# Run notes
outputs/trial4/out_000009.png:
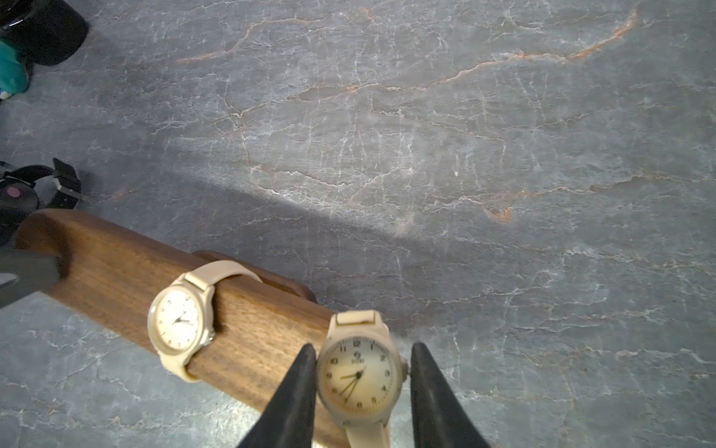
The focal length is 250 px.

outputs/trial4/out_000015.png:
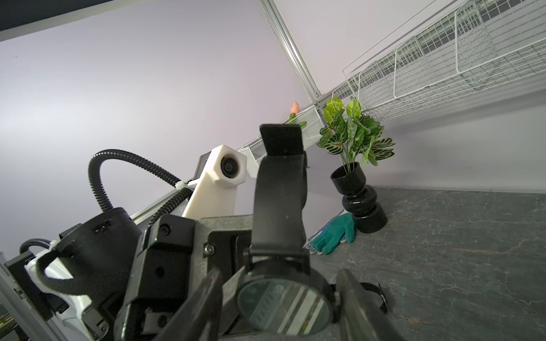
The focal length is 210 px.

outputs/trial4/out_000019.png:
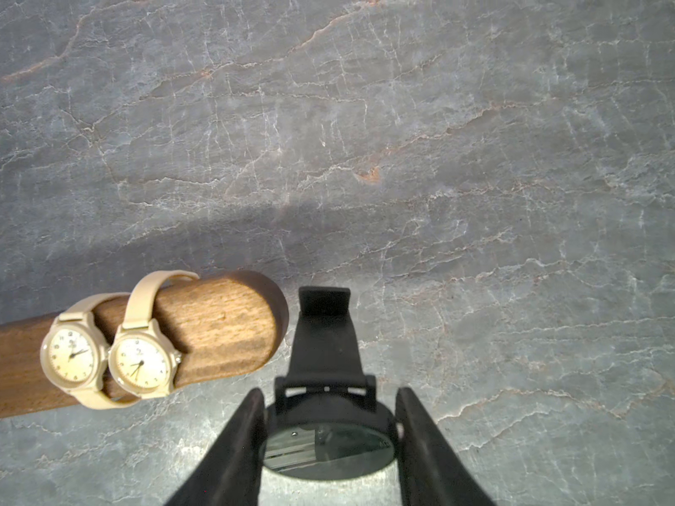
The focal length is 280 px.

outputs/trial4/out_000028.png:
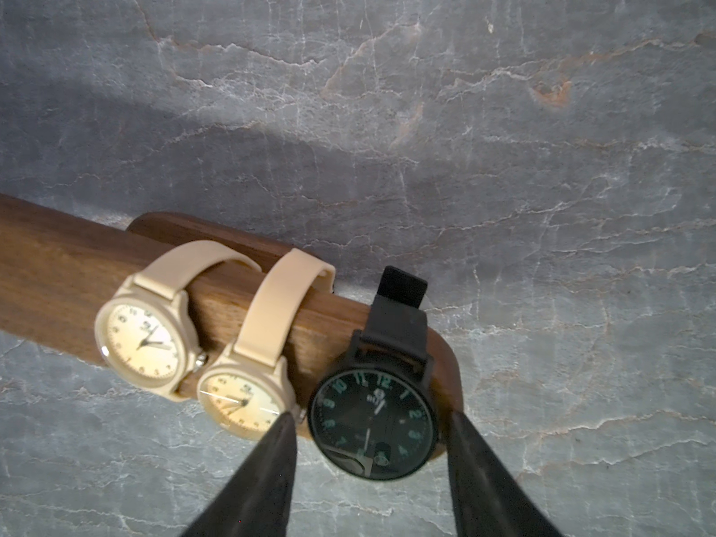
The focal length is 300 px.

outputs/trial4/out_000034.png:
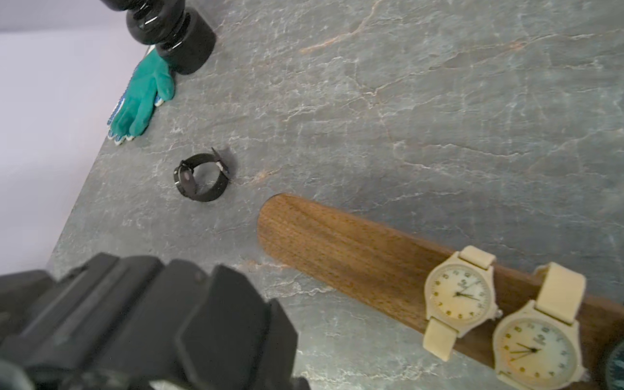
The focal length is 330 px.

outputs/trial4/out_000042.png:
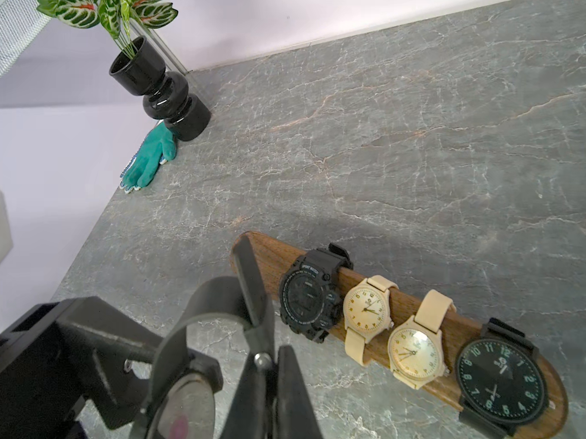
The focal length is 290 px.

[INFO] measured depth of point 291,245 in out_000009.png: 21.9 cm.
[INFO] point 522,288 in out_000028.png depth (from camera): 16.5 cm.
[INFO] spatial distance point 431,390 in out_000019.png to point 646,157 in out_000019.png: 21.7 cm.
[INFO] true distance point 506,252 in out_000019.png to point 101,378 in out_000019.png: 25.8 cm.
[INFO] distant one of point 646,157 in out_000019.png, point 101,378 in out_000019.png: Point 646,157 in out_000019.png.
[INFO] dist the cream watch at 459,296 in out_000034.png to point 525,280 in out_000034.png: 3.0 cm.
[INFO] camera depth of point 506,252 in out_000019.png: 21.0 cm.
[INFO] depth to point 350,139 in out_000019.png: 23.2 cm.
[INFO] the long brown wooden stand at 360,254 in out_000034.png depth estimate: 21.4 cm.
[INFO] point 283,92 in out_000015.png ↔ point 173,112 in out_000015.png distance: 41.0 cm.
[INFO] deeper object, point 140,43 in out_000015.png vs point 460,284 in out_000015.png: Point 140,43 in out_000015.png.
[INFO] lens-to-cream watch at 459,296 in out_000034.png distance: 17.7 cm.
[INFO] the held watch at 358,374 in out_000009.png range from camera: 7.9 cm.
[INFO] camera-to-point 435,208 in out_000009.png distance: 20.7 cm.
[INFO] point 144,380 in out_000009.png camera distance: 20.8 cm.
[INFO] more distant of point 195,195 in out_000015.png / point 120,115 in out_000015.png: Point 120,115 in out_000015.png.
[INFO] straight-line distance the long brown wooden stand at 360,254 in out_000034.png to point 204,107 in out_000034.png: 36.9 cm.
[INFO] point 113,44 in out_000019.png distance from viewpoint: 27.0 cm.
